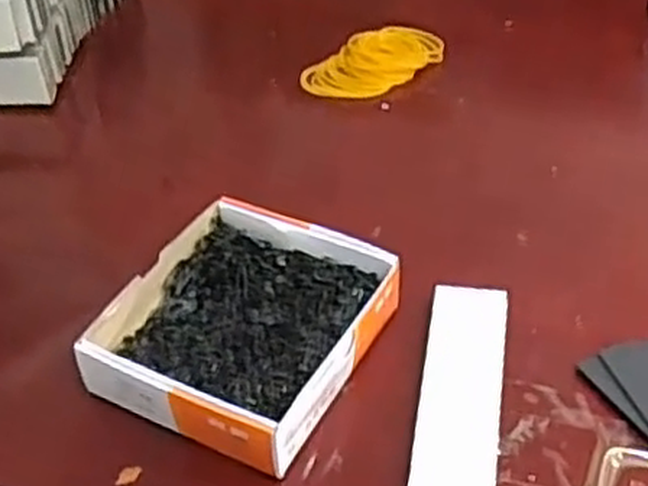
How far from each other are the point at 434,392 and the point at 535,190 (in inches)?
6.39

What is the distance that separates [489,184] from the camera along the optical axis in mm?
494

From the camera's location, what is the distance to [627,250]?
1.482ft

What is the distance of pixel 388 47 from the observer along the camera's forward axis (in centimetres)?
58.1

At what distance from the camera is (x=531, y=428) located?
14.52 inches

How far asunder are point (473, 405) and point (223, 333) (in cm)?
11.1

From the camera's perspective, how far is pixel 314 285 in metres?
0.406

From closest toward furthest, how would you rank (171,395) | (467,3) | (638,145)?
(171,395) → (638,145) → (467,3)

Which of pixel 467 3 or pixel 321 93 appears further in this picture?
pixel 467 3

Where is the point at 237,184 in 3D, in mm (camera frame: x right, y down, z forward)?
(-47, -32, 499)

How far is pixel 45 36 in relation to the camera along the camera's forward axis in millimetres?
549

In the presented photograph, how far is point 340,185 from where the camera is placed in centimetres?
49.8

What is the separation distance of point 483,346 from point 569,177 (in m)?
0.146

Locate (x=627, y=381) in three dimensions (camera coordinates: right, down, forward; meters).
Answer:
(0.127, 0.058, 0.379)

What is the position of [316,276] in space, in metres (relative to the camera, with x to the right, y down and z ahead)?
(-0.004, 0.015, 0.410)

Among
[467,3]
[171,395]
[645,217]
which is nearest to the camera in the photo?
[171,395]

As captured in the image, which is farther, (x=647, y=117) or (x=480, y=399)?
(x=647, y=117)

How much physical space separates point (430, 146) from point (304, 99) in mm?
89

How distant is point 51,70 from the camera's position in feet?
1.838

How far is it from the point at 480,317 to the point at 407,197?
0.101 m

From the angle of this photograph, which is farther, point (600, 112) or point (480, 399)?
point (600, 112)

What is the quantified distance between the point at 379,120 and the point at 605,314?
191 mm

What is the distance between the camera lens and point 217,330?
396mm
